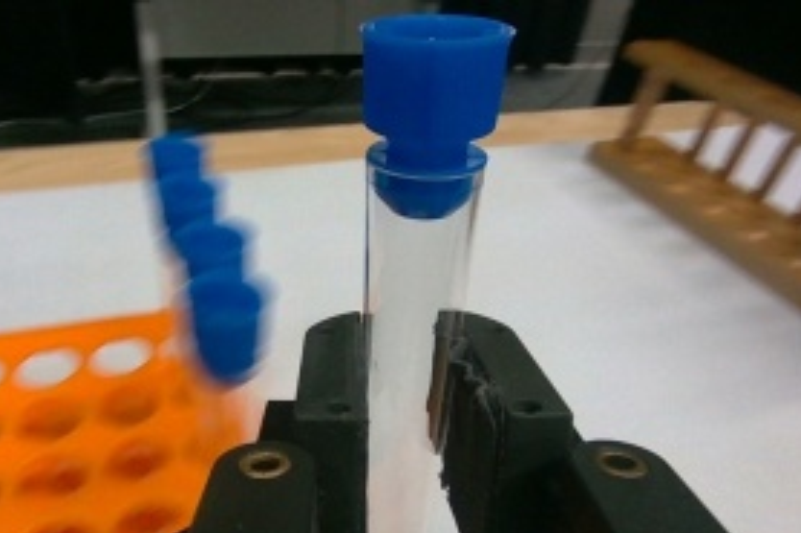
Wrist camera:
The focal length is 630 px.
Query: If the gripper fingers can only open to 2.7 centimetres, is the blue stopper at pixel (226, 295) too wide to fit between them?
Result: No
Query: Direction check: does moving the blue stopper to the blue-capped tube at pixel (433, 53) mean going left or right in the image?
Result: Right
Query: Which way, closer to the camera or farther from it, must the blue-capped tube be carried to arrive at the blue stopper?
Result: Farther
Query: In this photo, would you say the blue-capped tube is down or up from the blue stopper?
Result: Up
